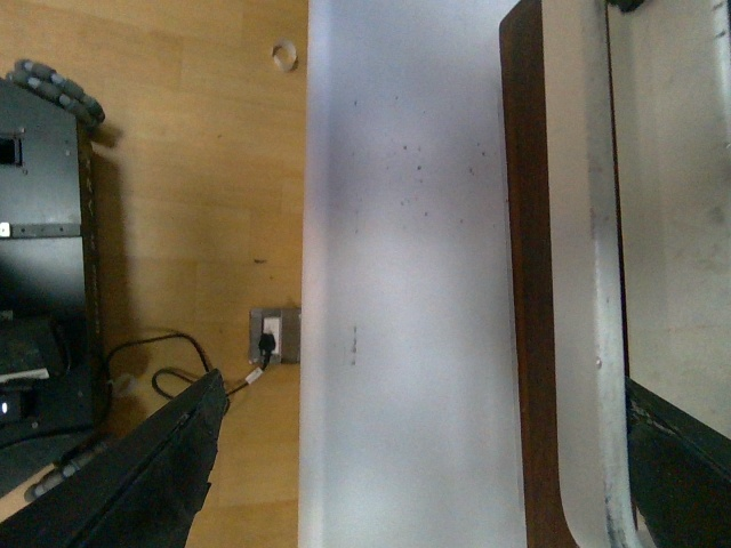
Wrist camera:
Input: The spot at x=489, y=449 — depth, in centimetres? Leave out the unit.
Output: 26.7
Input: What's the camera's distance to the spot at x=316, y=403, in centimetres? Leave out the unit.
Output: 23.8
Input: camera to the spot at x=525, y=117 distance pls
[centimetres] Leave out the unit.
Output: 27.8
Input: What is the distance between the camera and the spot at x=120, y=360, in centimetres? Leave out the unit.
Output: 92.3
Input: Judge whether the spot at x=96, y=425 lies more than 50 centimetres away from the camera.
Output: Yes.
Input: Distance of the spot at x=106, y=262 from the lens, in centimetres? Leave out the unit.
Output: 92.0
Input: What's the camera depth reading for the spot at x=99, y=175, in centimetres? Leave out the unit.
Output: 92.0
